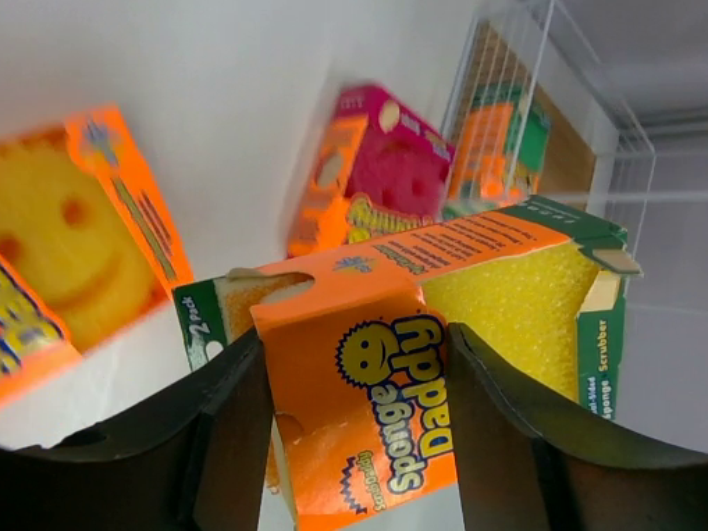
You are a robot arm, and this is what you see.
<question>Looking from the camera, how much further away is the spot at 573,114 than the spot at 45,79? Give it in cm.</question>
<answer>39.8 cm</answer>
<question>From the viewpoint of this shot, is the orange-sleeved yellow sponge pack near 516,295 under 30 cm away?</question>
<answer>yes</answer>
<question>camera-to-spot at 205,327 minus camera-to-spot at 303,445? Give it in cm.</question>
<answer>2.2 cm</answer>
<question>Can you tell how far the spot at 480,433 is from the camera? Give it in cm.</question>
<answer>9.8 cm</answer>
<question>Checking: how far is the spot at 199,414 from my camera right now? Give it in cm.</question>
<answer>8.4 cm</answer>
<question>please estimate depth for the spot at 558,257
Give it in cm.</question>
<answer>16.3 cm</answer>
